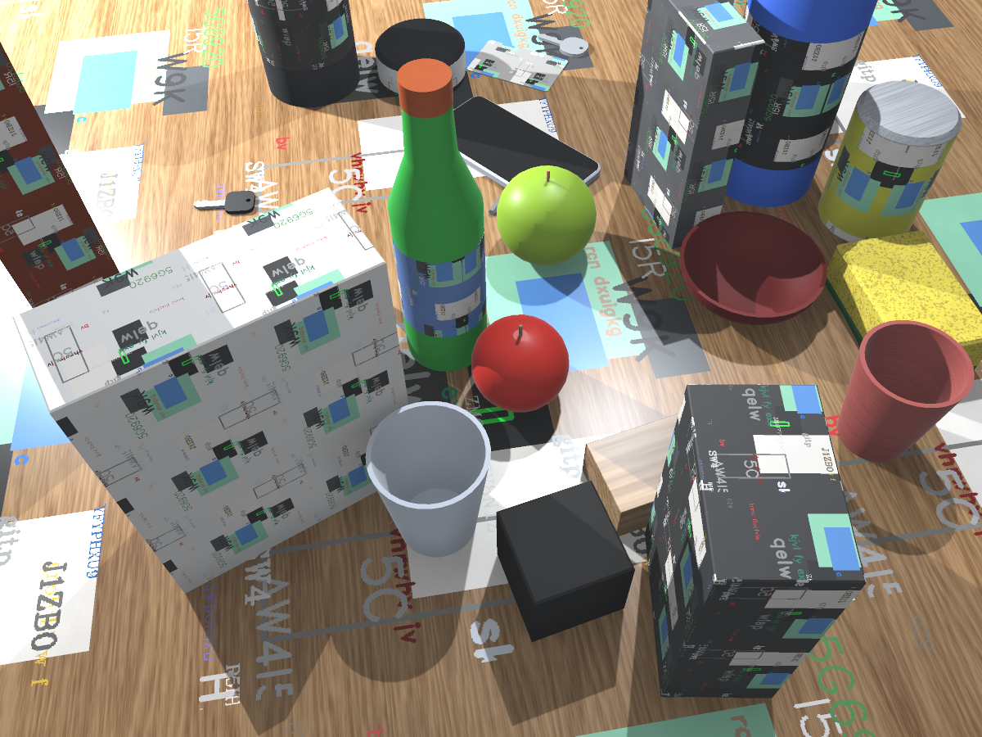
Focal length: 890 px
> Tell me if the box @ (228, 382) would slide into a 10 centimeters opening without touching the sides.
No
